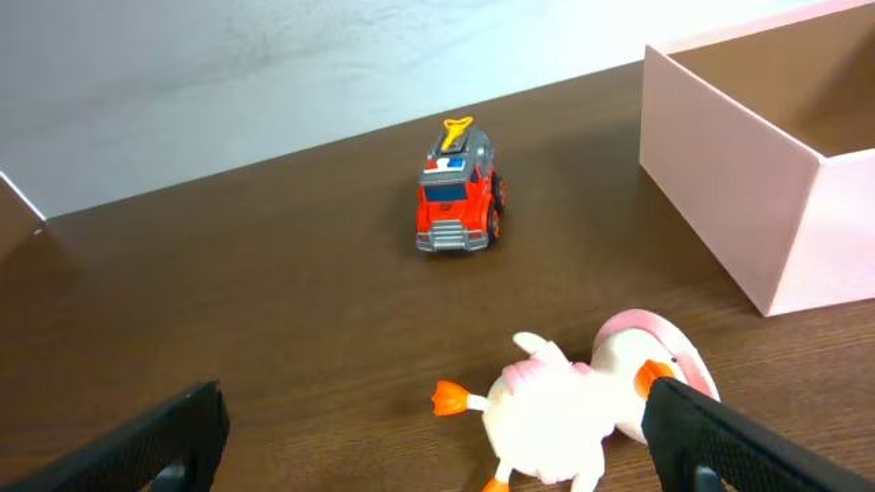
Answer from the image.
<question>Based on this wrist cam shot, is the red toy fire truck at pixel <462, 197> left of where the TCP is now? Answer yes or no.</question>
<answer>No</answer>
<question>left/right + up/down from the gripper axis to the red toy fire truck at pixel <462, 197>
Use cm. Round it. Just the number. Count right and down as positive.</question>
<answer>2, 4</answer>
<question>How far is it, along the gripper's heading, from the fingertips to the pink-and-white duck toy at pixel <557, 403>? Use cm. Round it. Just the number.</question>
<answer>7</answer>
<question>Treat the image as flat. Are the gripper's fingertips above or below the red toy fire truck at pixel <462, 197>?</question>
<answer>Below</answer>
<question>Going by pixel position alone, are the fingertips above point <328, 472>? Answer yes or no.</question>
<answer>Yes</answer>
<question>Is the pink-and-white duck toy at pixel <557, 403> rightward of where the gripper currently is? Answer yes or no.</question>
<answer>Yes</answer>
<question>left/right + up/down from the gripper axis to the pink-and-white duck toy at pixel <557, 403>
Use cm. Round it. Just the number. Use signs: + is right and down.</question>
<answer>5, 7</answer>
